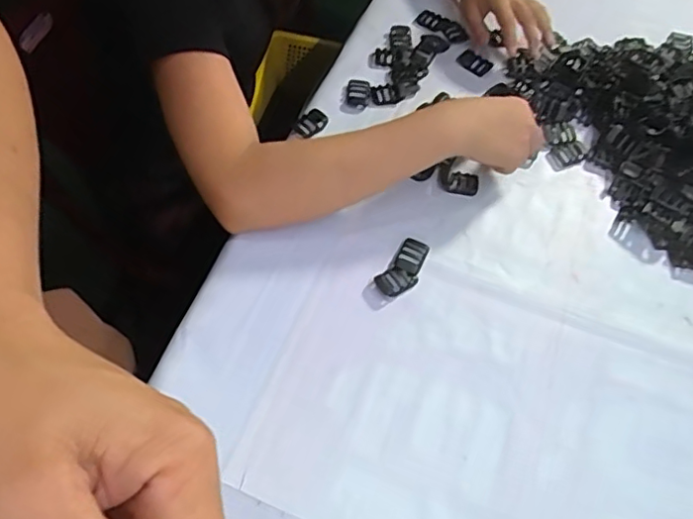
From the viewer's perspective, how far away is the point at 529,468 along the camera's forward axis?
1.533ft

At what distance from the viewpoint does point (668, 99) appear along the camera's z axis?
0.663 metres

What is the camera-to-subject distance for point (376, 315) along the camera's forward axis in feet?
1.707

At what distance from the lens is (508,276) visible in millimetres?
560

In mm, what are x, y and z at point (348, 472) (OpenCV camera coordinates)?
(2, 162, 451)

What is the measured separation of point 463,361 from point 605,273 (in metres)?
0.182

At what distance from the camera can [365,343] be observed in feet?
1.644

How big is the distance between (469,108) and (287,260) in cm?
21.9

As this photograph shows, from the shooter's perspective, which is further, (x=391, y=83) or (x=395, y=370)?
(x=391, y=83)

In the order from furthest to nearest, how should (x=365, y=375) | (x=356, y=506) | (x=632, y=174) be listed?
(x=632, y=174)
(x=365, y=375)
(x=356, y=506)

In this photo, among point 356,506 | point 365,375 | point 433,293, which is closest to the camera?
point 356,506

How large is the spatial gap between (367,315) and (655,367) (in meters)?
0.260

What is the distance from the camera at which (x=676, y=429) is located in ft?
1.630

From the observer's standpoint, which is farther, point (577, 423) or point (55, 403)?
point (577, 423)

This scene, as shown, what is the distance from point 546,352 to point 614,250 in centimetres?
14.7

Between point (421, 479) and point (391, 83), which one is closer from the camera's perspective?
point (421, 479)

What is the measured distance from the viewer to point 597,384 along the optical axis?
51.1cm

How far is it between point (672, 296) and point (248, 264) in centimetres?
40.3

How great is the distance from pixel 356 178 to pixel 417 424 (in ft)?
0.700

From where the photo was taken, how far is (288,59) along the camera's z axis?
0.937 m

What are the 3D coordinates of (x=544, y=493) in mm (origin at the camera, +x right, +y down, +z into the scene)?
(153, 181, 458)

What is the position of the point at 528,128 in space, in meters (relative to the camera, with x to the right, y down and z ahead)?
(0.171, -0.124, 0.560)

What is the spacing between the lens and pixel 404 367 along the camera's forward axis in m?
0.494
